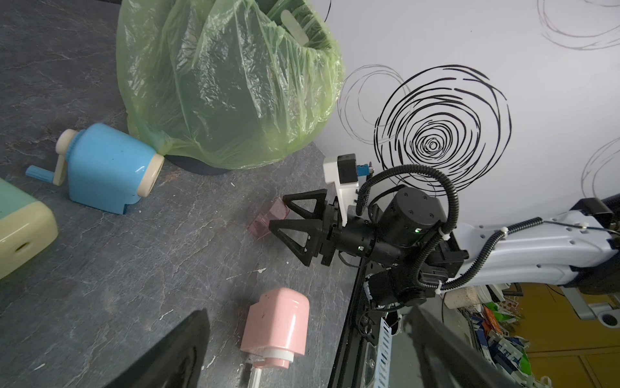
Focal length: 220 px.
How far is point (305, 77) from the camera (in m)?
0.219
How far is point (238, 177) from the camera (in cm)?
40.6
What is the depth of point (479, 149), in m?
0.559
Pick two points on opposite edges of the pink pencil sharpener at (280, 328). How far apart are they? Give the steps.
Real size ≈ 8.1 cm
Opposite edges: (245, 324), (306, 332)
Size in the image = √((306 - 245)² + (332 - 324)²) = 62 px
